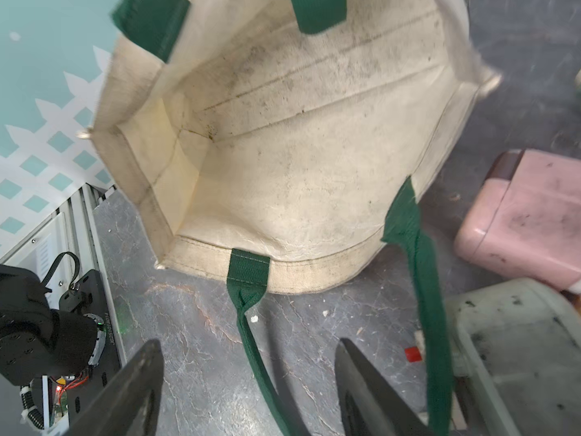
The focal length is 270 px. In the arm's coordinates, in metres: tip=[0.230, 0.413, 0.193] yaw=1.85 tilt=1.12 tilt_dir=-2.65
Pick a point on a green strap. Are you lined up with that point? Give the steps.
Green strap: pixel (249, 266)
Where the gripper would land, going straight down: (336, 395)
Offset right in the picture ≈ -0.048 m
Offset up in the picture ≈ 0.087 m
Picture right, in the arm's axes = (cos(yaw), sin(yaw)) = (cos(1.85), sin(1.85)) = (-0.276, 0.961)
Picture up, in the arm's axes = (-sin(yaw), cos(yaw)) = (-0.961, -0.276)
Move = offset right × picture right + offset up × picture up = -0.048 × (-0.276, 0.961) + 0.087 × (-0.961, -0.276) = (-0.070, -0.070) m
New position = tip + move = (0.230, 0.413) + (-0.070, -0.070) = (0.160, 0.343) m
Distance to move = √((-0.070)² + (-0.070)²) = 0.099 m
Lined up (within 0.02 m)? 0.099 ≥ 0.02, so no
